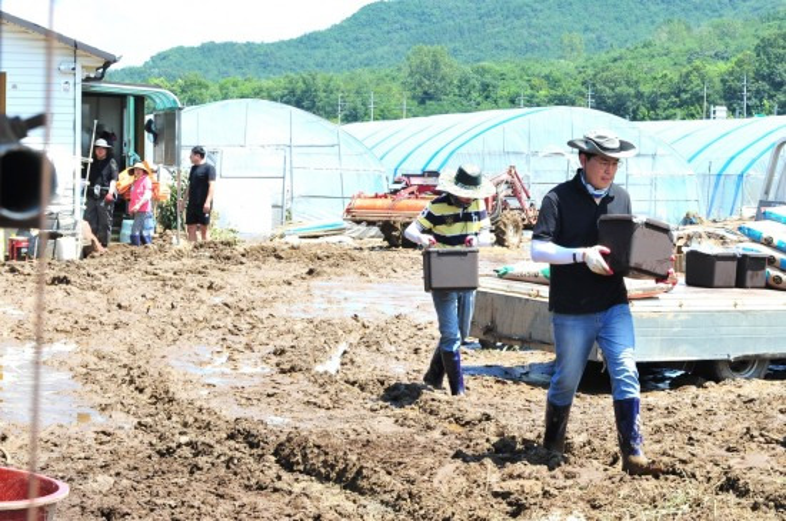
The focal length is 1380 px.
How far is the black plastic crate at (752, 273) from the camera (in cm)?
1197.7
